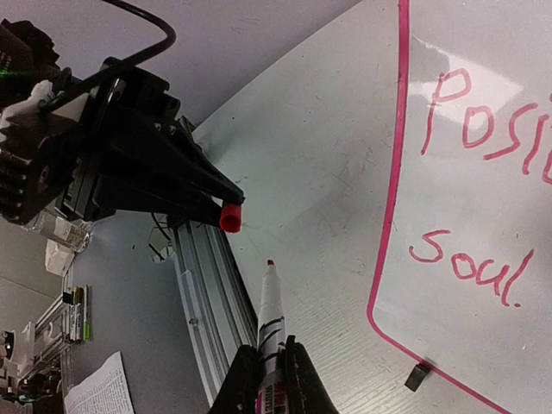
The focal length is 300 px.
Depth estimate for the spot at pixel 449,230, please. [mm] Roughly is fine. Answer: Roughly 152 mm
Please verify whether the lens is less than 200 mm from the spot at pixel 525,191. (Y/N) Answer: Y
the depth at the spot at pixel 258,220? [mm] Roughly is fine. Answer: Roughly 423 mm
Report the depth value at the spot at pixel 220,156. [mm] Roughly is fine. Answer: Roughly 550 mm
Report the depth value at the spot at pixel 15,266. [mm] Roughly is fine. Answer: Roughly 1200 mm
